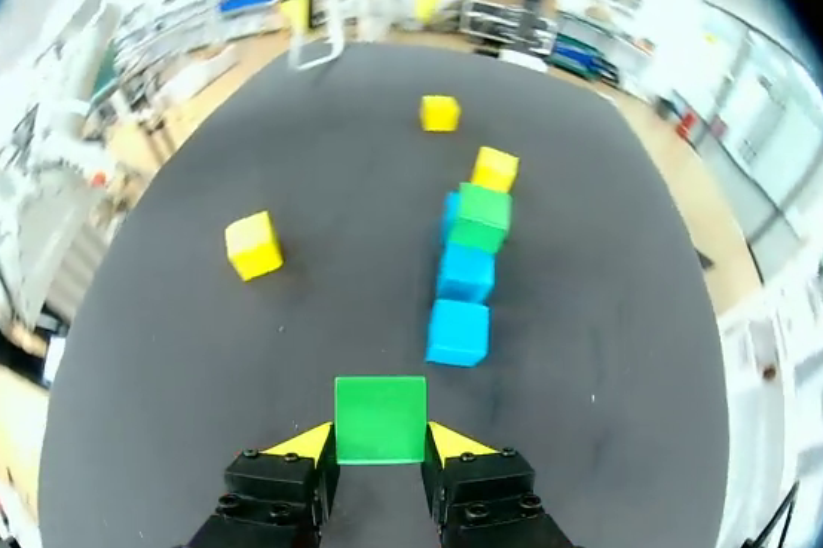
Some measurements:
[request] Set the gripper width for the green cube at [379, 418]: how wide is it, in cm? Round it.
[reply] 3 cm.
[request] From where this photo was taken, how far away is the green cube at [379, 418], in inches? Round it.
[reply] 4 in.
